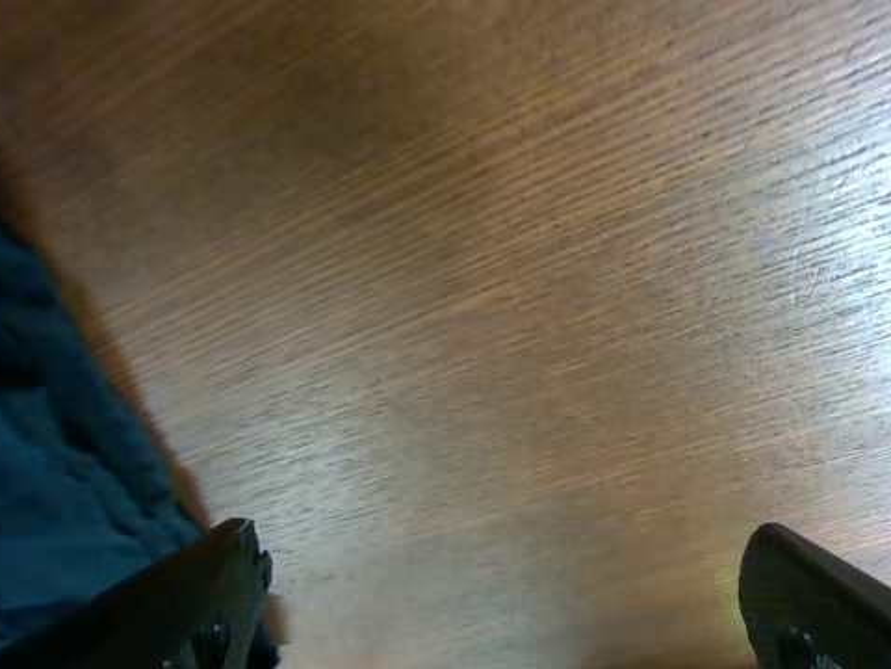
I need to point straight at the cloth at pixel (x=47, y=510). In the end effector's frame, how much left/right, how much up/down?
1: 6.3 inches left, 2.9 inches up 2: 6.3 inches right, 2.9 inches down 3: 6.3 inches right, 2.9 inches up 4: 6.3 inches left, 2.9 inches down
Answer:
4
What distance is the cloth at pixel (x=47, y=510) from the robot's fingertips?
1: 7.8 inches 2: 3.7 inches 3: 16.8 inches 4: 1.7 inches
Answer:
1
